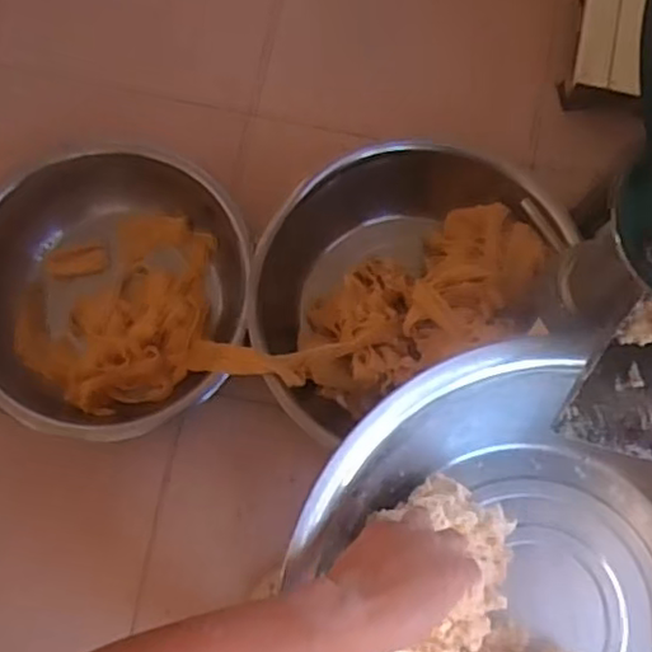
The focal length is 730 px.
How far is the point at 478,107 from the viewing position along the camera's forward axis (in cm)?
191.2

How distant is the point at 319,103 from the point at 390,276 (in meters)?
0.55

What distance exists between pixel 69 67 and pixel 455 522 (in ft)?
4.58

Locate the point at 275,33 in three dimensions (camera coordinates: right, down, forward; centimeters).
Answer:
(-11.1, -63.8, 159.6)

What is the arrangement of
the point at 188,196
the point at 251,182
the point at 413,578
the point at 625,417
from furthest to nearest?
the point at 251,182 > the point at 188,196 > the point at 625,417 > the point at 413,578

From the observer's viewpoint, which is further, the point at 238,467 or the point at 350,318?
the point at 238,467

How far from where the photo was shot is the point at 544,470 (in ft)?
2.34

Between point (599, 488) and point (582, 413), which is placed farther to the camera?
point (599, 488)

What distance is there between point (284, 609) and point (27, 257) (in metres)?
1.11

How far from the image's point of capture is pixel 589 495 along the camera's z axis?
70.8cm

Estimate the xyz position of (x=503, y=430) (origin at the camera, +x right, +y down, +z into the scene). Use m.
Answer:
(0.168, 0.099, 0.700)

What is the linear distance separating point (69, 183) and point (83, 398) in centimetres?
39.9

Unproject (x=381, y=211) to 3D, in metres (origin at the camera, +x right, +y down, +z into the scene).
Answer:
(0.117, -0.241, 1.548)

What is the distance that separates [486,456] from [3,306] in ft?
3.34

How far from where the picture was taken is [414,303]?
1320 mm

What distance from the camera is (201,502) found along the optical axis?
4.692 feet

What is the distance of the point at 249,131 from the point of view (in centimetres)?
155.5

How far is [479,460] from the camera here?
0.72m

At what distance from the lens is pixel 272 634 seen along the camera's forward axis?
450 mm

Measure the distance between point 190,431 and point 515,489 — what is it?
0.83 m

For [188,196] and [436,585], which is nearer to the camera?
[436,585]

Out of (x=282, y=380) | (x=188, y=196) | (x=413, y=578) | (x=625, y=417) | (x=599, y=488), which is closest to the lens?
(x=413, y=578)

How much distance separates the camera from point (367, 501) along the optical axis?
65.9 centimetres
